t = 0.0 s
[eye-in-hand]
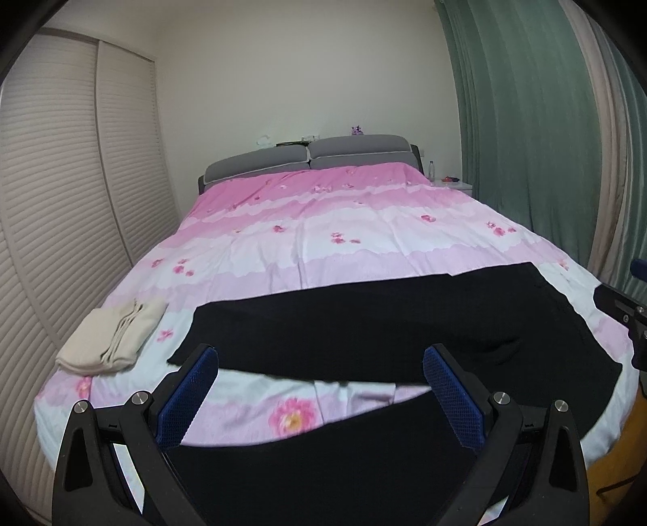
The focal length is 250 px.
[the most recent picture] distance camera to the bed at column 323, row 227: 0.8 m
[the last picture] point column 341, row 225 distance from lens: 0.8 m
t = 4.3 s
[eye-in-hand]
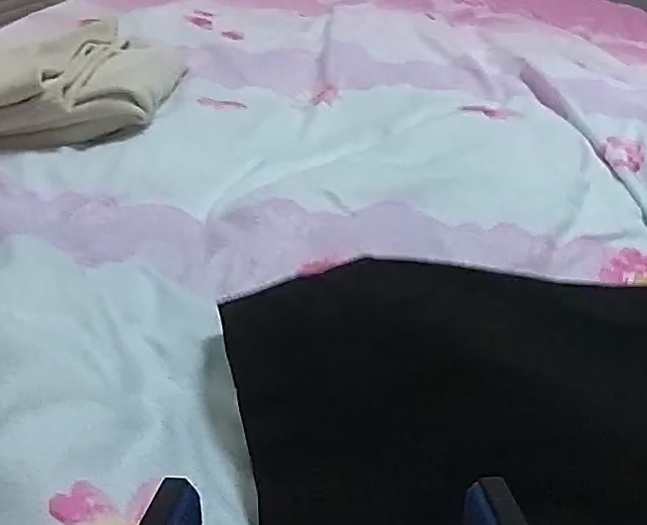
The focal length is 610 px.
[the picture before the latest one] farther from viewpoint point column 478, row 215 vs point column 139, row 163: point column 139, row 163
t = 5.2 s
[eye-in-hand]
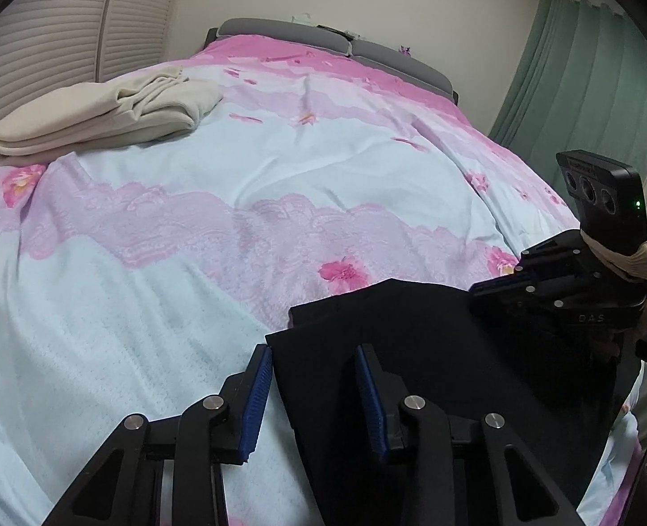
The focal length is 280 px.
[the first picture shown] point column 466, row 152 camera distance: 1.9 m
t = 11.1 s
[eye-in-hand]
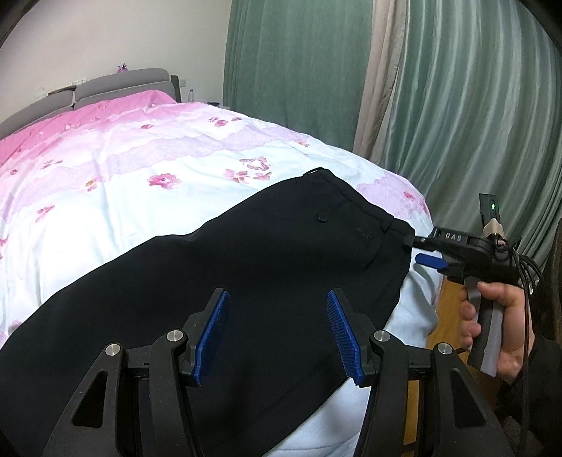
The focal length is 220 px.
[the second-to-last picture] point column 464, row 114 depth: 2.0 m
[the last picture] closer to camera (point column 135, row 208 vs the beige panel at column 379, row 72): point column 135, row 208
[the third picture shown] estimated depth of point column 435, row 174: 0.3 m
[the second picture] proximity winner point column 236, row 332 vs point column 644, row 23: point column 236, row 332
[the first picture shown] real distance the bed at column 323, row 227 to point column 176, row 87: 2.3 m
